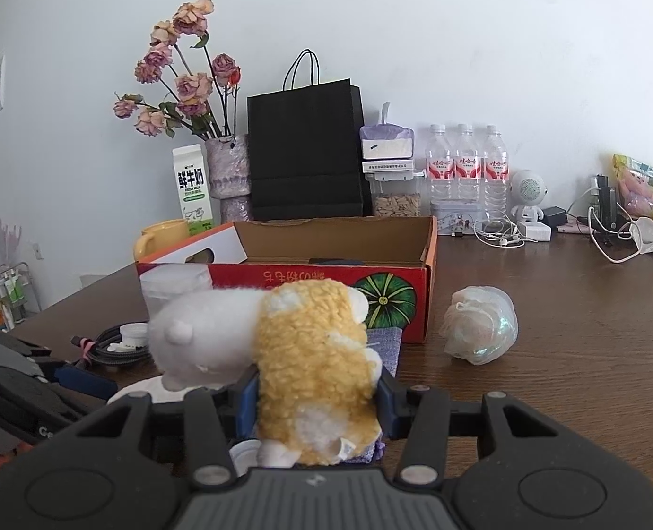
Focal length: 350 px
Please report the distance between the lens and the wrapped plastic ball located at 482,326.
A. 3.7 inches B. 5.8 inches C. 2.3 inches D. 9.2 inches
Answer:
D. 9.2 inches
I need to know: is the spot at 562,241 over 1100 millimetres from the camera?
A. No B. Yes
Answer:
A. No
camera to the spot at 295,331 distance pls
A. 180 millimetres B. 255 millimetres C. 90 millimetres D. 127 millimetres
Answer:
D. 127 millimetres
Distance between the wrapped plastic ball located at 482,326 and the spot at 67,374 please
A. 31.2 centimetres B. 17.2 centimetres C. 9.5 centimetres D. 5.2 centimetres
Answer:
A. 31.2 centimetres
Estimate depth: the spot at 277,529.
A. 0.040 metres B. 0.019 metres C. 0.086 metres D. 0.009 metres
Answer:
A. 0.040 metres
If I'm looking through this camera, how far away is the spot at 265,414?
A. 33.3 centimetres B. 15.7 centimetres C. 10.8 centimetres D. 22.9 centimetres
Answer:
C. 10.8 centimetres
